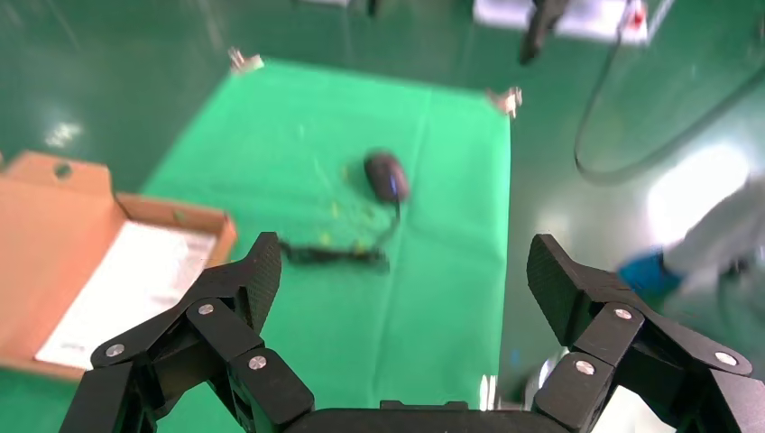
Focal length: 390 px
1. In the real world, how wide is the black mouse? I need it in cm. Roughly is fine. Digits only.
5
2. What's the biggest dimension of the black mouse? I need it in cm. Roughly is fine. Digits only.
9
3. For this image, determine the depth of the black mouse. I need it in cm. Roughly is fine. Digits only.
59
